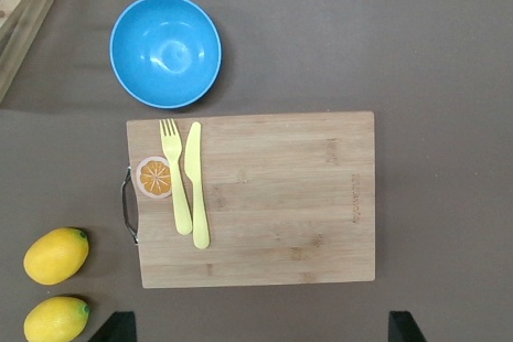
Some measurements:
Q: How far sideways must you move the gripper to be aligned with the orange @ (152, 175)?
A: Something like 0.175 m to the left.
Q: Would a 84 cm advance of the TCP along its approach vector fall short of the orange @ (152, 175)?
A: No
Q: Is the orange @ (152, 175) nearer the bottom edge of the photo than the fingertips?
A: No.
